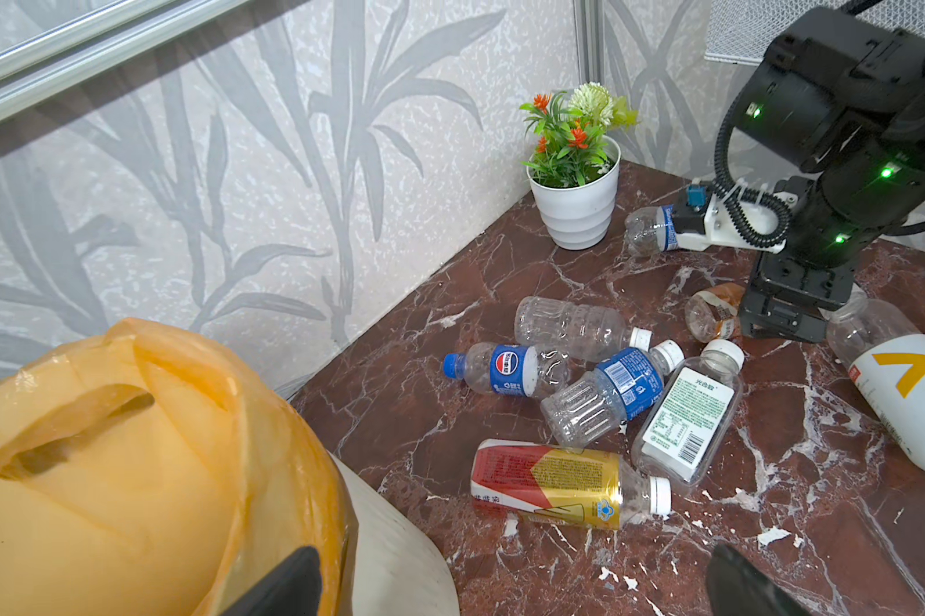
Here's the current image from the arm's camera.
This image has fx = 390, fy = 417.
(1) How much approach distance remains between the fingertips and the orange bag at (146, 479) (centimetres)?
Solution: Roughly 15.5 cm ahead of the tips.
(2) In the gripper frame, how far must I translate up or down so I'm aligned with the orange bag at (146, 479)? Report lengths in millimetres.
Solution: It's 121 mm down in the gripper's frame.
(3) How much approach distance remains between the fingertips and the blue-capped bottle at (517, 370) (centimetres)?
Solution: Roughly 32.6 cm ahead of the tips.
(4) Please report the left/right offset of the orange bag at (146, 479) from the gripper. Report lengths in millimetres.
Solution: That's 265 mm left.
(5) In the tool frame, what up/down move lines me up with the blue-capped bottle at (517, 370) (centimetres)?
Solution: Shift 13.6 cm down.
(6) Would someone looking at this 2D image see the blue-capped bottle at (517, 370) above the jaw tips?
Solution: Yes.
